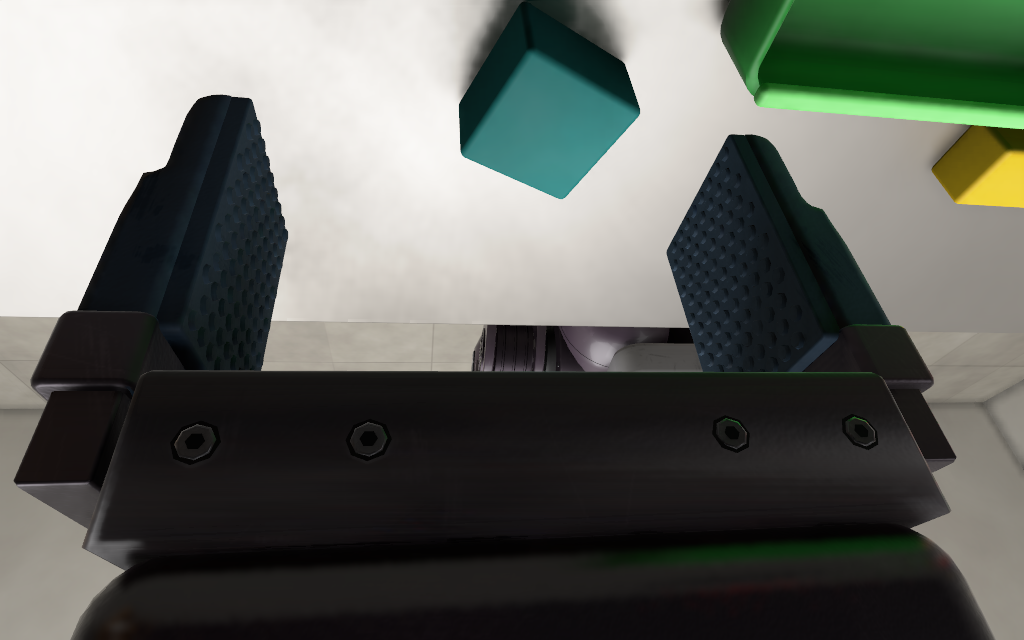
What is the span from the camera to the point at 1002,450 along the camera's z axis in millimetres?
2253

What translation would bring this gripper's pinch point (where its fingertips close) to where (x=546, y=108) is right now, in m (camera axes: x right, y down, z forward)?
(0.014, -0.030, 0.033)

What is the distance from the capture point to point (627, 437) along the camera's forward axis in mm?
67

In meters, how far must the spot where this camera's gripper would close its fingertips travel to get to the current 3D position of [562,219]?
0.112

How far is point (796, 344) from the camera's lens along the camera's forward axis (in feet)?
0.316

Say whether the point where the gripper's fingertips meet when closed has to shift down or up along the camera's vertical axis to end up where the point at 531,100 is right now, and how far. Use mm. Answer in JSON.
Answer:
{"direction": "up", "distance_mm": 32}

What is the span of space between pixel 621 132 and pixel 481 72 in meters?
0.047

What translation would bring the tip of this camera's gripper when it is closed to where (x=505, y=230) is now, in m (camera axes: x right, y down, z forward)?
(0.001, -0.008, 0.111)

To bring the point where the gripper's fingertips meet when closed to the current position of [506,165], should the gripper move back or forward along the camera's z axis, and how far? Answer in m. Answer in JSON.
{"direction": "forward", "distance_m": 0.049}

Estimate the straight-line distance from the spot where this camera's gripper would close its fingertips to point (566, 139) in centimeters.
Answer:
5.3

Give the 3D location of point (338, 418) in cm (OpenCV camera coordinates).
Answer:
(-1.9, 1.1, 6.4)

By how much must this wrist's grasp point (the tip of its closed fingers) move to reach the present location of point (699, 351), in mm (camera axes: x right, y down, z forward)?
(47, 37, 2)

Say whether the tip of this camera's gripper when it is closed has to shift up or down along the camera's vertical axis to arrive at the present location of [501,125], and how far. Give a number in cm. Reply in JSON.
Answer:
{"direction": "up", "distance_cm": 2.7}

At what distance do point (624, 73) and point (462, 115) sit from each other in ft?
0.170

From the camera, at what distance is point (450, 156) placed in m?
0.206

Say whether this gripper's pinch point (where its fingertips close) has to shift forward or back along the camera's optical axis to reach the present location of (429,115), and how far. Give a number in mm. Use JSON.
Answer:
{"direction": "forward", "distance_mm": 63}

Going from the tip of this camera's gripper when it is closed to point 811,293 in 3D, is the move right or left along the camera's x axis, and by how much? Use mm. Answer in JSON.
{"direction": "right", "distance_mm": 54}

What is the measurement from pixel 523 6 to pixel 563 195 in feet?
0.187

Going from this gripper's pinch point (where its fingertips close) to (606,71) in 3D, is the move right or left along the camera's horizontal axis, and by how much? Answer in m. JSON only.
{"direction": "right", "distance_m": 0.031}

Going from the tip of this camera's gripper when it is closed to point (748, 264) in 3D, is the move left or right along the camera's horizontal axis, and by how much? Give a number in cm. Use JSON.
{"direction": "right", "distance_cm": 5.1}
